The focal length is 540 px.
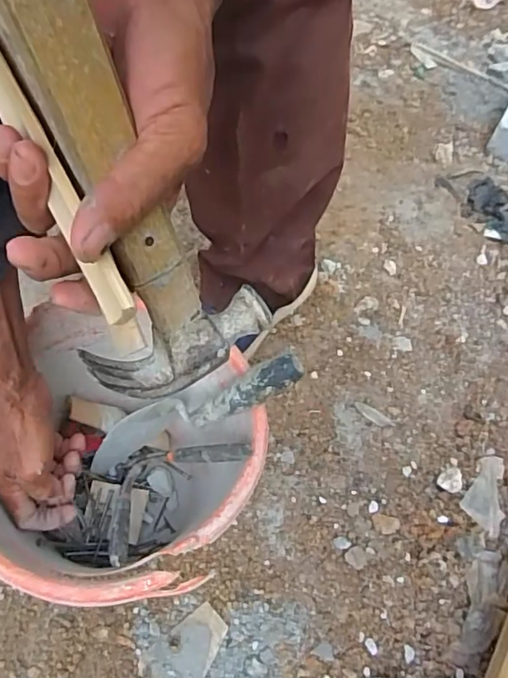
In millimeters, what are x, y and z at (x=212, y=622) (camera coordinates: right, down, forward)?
(-45, 305, 556)

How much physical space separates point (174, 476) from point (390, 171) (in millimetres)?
696

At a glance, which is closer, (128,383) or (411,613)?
(128,383)

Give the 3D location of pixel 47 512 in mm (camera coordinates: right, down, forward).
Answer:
(-198, 166, 489)

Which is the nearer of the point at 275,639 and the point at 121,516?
the point at 121,516

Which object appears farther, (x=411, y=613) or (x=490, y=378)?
(x=490, y=378)

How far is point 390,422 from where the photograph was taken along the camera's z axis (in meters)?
0.733

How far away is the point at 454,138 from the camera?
1.141 meters

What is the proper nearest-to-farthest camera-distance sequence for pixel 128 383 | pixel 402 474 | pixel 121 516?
pixel 128 383, pixel 121 516, pixel 402 474

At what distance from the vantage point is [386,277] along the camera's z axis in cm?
86.3

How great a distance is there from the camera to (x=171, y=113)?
243 millimetres

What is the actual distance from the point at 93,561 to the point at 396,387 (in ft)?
1.502

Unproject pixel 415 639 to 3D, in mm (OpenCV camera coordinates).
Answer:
(175, 329, 584)

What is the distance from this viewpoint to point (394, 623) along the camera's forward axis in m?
0.592

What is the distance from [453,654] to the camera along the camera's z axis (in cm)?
57.6

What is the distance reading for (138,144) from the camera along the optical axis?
0.793 ft

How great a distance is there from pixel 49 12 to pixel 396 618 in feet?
2.051

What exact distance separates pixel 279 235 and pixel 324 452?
0.916 feet

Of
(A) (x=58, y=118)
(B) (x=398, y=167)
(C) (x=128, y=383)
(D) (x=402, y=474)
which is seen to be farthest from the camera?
(B) (x=398, y=167)

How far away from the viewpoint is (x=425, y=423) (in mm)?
742

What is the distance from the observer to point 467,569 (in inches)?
24.75

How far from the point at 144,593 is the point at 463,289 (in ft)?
2.229

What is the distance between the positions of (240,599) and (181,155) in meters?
0.495
